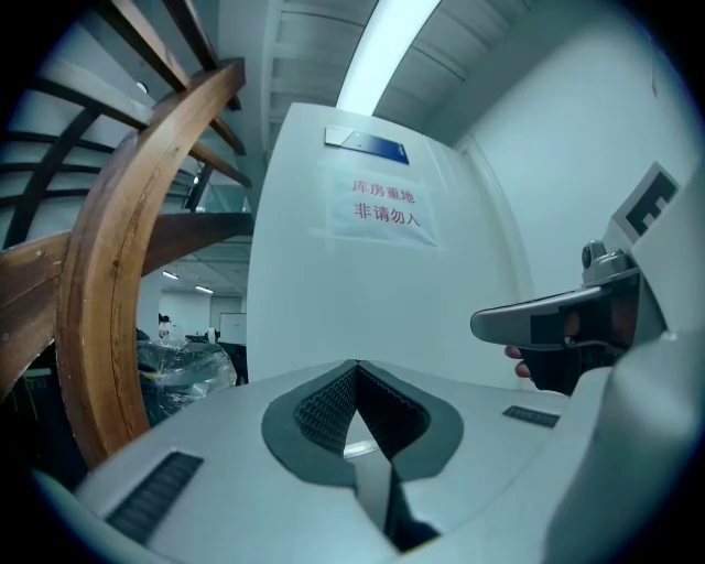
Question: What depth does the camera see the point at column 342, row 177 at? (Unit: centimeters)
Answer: around 37.6 cm

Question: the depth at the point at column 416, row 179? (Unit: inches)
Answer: around 18.3 in

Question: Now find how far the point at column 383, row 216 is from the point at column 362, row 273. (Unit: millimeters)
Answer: around 159 mm

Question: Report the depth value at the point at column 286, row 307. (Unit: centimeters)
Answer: around 27.8 cm

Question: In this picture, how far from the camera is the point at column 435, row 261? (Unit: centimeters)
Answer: around 40.5 cm

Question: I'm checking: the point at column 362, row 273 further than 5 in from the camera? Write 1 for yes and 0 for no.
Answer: 1

